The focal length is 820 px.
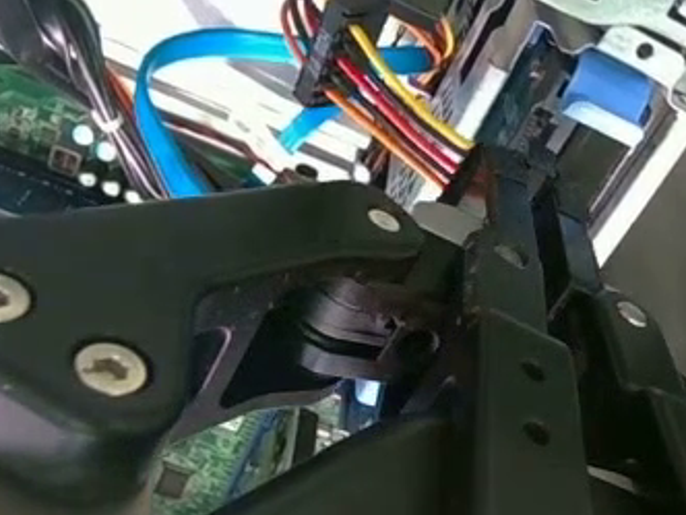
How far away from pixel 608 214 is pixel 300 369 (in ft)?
0.288

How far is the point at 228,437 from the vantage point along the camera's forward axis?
1.355 feet

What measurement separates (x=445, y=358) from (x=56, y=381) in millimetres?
46

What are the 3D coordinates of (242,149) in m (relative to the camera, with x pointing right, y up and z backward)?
(-0.033, 0.036, -0.285)

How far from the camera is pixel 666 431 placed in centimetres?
9.0

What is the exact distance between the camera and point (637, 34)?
145mm

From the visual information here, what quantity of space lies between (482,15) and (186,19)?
15.1 cm

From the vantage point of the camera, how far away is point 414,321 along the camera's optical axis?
11.3cm

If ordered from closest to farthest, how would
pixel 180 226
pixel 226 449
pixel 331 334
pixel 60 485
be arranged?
1. pixel 60 485
2. pixel 180 226
3. pixel 331 334
4. pixel 226 449

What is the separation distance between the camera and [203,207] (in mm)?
96

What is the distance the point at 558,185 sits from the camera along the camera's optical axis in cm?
14.6

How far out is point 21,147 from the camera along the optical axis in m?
0.335

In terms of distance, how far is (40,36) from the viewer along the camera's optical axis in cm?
21.9

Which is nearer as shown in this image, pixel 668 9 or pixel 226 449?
pixel 668 9

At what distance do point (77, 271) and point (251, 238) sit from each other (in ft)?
0.068

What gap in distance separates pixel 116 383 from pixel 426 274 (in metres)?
0.053

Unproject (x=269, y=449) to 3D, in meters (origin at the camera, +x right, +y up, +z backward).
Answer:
(-0.031, -0.085, -0.371)

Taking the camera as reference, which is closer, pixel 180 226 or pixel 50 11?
pixel 180 226

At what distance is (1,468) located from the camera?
0.235 feet

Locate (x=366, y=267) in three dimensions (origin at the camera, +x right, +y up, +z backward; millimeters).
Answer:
(3, -1, -105)

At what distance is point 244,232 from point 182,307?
0.016m

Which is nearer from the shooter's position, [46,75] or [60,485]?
[60,485]

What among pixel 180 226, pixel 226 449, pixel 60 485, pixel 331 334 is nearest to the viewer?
pixel 60 485
